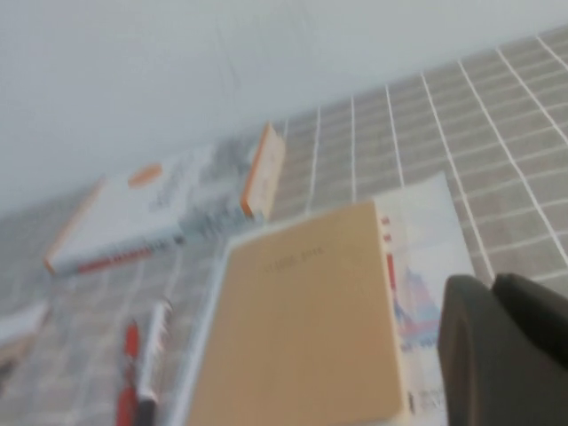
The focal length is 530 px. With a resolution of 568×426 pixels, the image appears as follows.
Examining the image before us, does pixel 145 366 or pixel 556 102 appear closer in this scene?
pixel 145 366

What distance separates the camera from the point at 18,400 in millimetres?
455

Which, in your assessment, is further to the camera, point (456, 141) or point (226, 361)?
point (456, 141)

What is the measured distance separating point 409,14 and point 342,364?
0.501 meters

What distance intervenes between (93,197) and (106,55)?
0.202 metres

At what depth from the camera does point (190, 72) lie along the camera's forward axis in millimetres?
751

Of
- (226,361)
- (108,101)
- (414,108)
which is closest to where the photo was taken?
(226,361)

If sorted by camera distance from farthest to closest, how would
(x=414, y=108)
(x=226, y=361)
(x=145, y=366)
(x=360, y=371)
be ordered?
(x=414, y=108) > (x=145, y=366) > (x=226, y=361) > (x=360, y=371)

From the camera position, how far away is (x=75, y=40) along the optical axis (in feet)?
2.431

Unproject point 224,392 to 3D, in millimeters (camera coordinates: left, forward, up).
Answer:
(35, 358, -116)

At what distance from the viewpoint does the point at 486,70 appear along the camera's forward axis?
25.21 inches

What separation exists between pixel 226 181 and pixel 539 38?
1.377 feet

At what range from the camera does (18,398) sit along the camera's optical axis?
1.505 ft

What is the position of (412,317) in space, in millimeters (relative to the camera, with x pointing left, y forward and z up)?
(-87, 345, -63)

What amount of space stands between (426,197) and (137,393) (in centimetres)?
27.6

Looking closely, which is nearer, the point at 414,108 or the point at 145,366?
the point at 145,366

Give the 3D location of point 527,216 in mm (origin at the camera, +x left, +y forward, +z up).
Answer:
(-185, 399, 1)

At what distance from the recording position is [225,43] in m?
0.720

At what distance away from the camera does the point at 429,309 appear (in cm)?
34.5

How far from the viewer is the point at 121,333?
478mm

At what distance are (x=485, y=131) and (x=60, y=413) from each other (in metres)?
0.450

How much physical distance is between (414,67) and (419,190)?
318 millimetres

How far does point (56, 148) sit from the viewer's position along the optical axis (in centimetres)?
84.9
